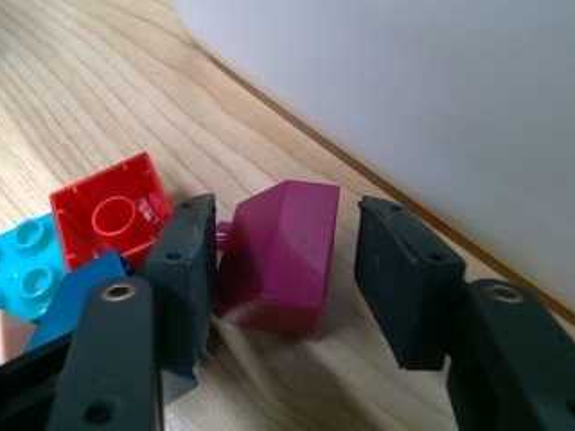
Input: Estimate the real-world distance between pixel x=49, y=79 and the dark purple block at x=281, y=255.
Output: ~0.156 meters
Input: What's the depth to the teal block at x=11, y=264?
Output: ~0.103 meters
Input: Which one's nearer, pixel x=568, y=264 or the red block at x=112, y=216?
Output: pixel x=568, y=264
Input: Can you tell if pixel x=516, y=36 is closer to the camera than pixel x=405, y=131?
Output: yes
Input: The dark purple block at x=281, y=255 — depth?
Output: ~0.083 meters
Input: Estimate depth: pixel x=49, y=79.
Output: ~0.171 meters
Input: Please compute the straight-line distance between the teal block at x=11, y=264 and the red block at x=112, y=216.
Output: ~0.031 meters
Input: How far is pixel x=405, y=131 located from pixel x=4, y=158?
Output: ~0.152 meters
